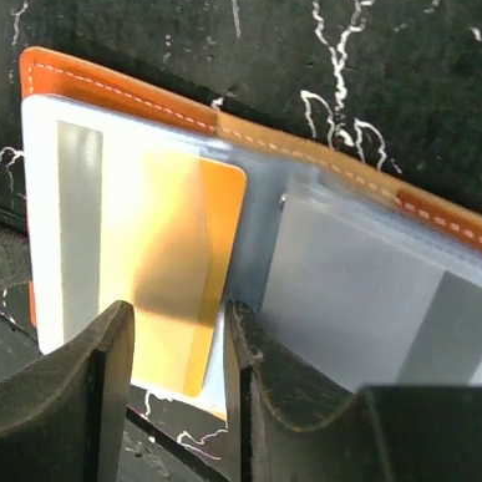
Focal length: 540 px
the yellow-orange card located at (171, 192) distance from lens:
0.132 m
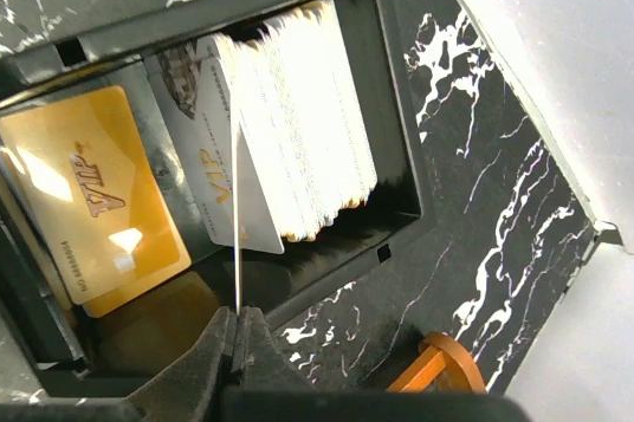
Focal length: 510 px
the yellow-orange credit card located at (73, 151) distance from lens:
0.217 m
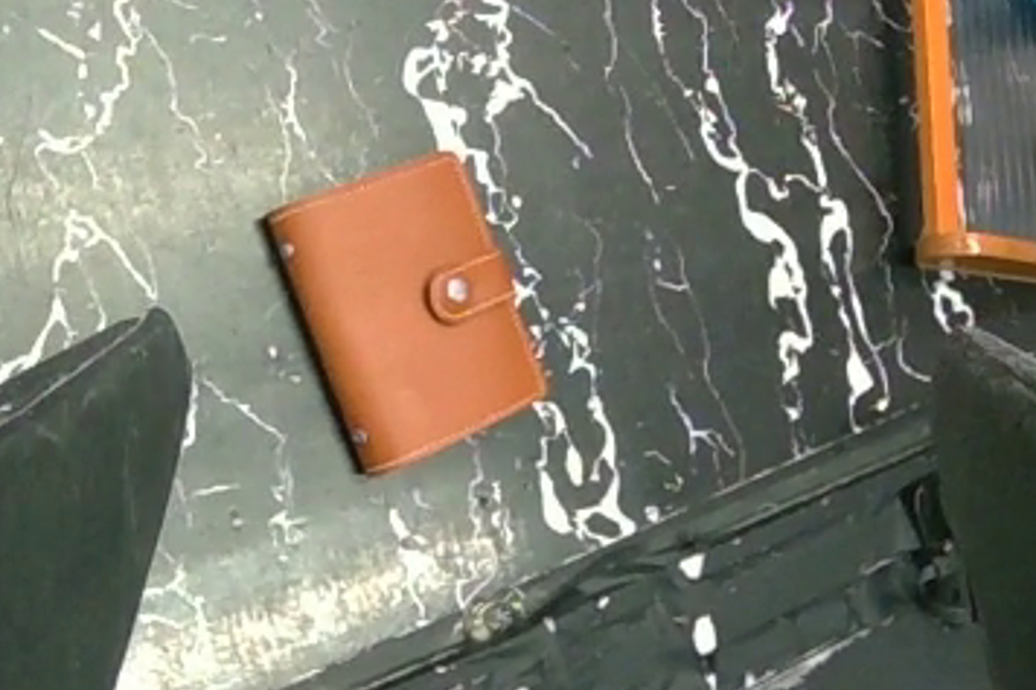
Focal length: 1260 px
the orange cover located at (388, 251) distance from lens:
0.471 m
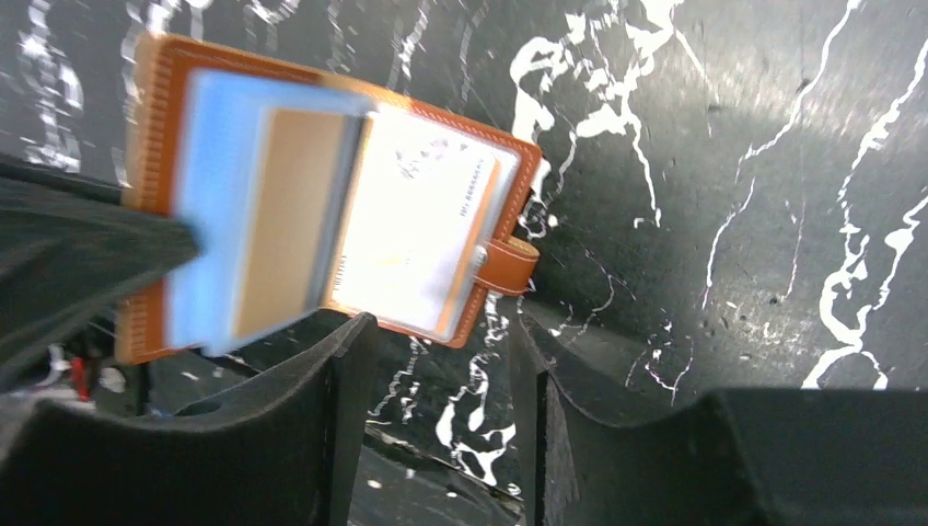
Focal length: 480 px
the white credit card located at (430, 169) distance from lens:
0.176 m
